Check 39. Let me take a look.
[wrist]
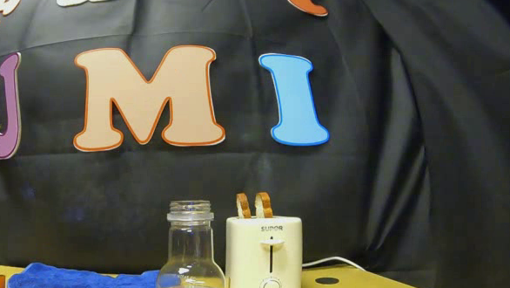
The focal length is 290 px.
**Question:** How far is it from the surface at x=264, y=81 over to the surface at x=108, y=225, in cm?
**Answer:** 68.9

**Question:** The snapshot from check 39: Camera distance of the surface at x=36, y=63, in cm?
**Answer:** 69.5

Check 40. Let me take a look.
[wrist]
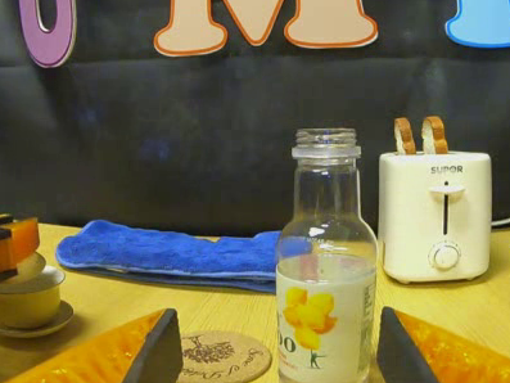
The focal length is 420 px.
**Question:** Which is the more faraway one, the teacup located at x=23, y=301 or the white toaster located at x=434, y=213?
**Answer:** white toaster

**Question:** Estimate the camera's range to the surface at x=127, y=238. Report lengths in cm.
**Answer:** 67.6

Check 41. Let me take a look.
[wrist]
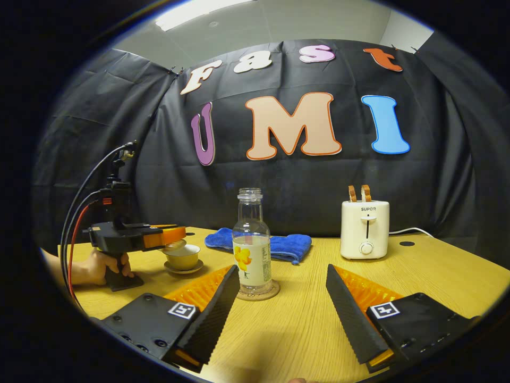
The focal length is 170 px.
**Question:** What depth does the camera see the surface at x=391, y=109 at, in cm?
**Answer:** 52.0

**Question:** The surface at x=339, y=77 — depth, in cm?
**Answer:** 61.8

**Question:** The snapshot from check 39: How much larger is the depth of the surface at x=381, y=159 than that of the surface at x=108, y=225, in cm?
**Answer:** 27.8

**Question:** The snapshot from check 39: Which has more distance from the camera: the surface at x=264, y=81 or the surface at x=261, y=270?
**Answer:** surface at x=264, y=81

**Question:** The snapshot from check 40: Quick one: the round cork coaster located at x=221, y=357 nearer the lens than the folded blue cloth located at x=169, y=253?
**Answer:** yes

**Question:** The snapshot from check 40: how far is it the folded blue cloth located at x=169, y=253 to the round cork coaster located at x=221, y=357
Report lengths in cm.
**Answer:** 24.1

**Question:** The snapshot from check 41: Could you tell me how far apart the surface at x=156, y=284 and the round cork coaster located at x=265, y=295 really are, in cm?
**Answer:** 26.8

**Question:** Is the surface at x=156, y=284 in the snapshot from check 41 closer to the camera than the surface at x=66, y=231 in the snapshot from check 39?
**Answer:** yes

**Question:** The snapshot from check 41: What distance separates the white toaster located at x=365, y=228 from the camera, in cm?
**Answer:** 38.4

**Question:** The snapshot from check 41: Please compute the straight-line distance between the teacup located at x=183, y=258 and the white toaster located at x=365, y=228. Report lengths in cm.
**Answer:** 48.5

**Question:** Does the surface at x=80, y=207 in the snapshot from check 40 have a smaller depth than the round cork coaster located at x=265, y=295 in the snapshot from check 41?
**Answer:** no

